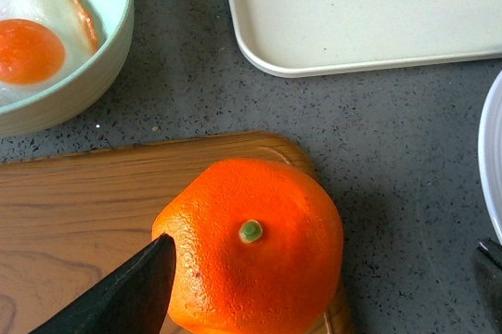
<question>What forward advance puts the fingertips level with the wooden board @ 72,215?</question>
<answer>6.3 centimeters</answer>
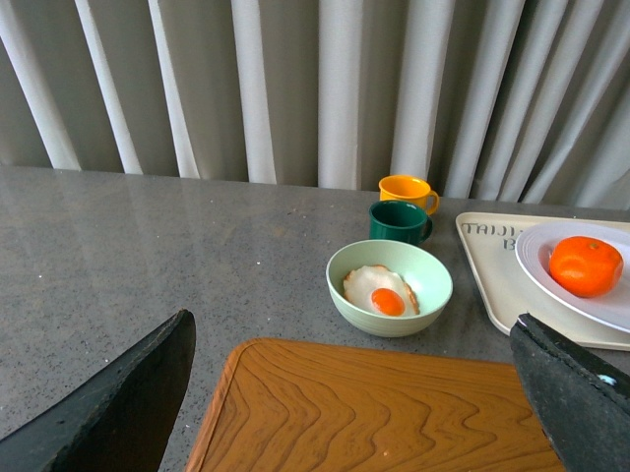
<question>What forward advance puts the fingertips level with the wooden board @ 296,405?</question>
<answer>13.8 centimeters</answer>
